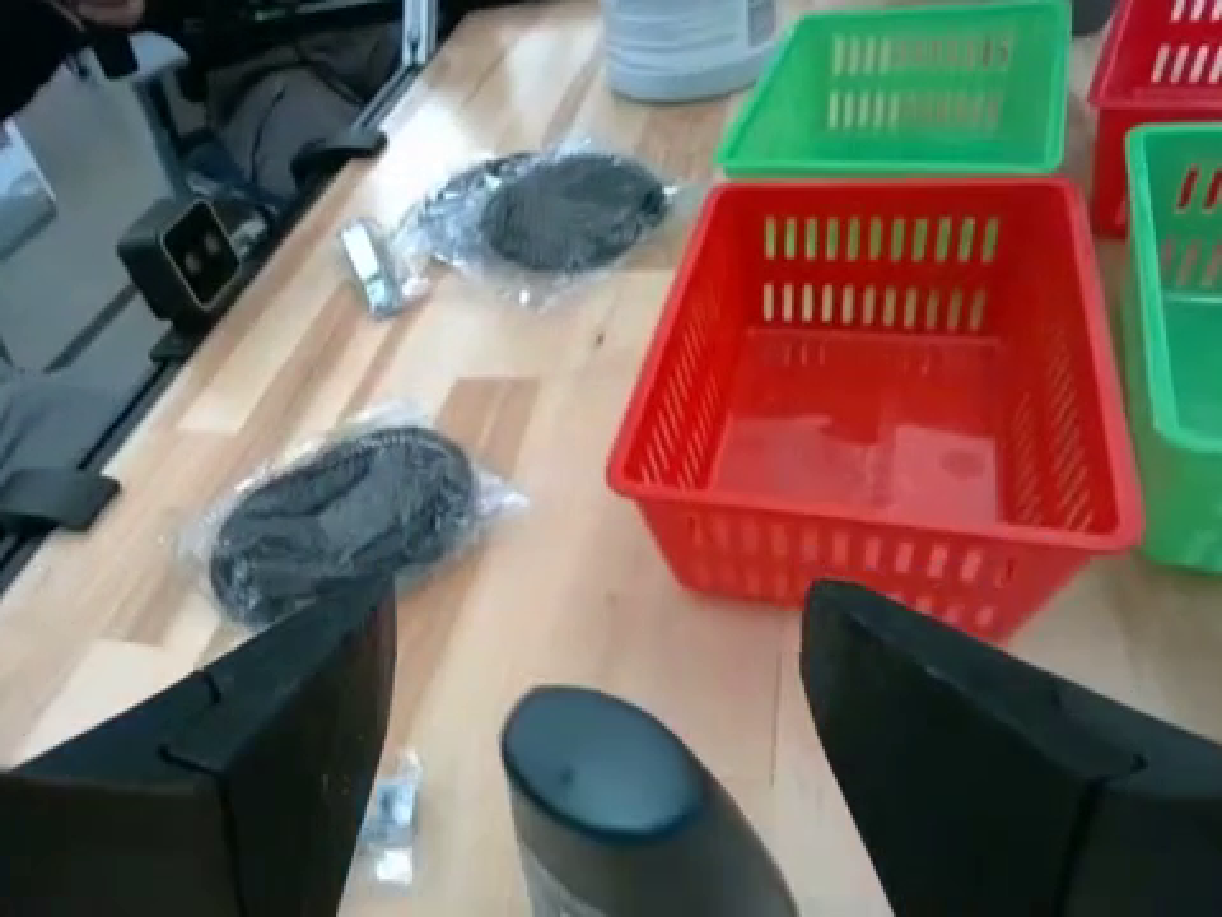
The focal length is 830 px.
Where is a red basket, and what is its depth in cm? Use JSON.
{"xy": [871, 441], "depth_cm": 27.1}
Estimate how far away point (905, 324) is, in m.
0.30
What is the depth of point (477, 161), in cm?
48.3
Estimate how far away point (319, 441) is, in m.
0.32
